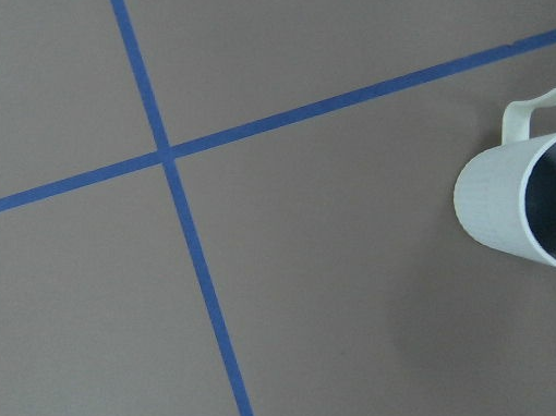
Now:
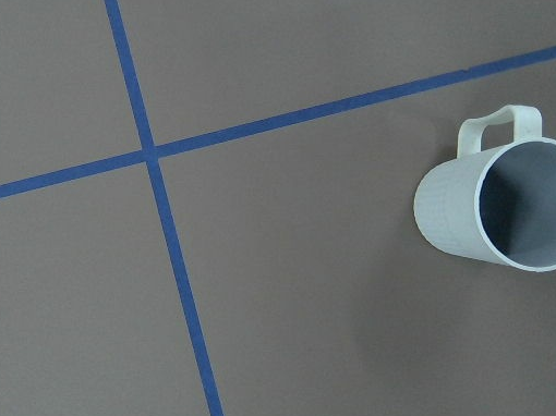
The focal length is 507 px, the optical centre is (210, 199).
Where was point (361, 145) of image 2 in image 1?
[393, 134]
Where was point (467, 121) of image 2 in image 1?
[512, 103]
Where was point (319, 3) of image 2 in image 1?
out of view
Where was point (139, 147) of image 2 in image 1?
[153, 148]
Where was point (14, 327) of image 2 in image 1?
[40, 335]
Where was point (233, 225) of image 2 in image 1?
[257, 226]
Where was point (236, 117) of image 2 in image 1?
[255, 111]
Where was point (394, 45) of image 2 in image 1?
[427, 21]
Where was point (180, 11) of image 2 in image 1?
[191, 0]
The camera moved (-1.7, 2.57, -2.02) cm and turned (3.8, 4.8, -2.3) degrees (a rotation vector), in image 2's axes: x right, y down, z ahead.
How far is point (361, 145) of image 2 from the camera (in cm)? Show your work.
Match in image 1: (393, 134)
Lens distortion: small
Without the rotation = (393, 134) rotated by (-3.8, -4.8, 2.3) degrees = (347, 176)
Shift in y = 176 - 145 = 31 px
Pixels from centre = 176 - 199 = -23 px
Depth = (focal length · move down - pixels from centre · move ahead) / shift = (507 · 2.57 - (-23) · (-2.02)) / 31 = (1302.99 - 46.46) / 31 = 1256.53 / 31 = 40.5 cm
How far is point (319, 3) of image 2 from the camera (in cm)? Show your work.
Match in image 1: out of view, so can't triangulate
Estimated depth ≈ 41.4 cm
